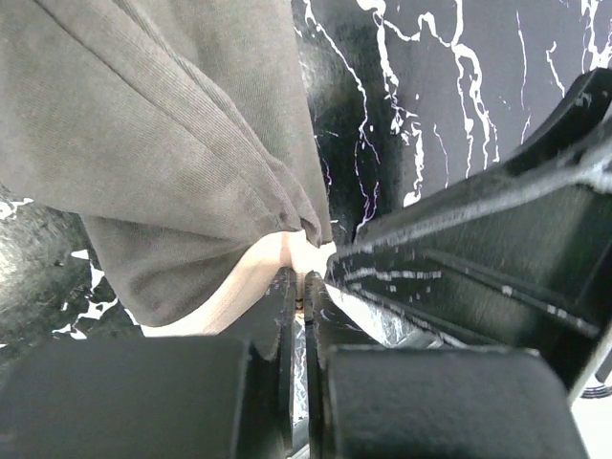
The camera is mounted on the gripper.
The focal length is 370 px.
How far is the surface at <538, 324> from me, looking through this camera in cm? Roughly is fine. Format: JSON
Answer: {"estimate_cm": 11}
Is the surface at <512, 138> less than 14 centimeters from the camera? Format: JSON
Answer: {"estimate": false}
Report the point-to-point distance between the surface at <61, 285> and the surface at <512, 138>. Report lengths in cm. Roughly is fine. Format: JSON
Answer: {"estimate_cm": 24}
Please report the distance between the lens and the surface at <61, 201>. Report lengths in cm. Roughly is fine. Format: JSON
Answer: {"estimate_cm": 10}
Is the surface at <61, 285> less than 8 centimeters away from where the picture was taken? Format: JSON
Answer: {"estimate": false}
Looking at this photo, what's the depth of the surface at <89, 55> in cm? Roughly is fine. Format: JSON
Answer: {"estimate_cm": 9}
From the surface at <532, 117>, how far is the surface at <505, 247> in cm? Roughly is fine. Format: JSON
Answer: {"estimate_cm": 17}
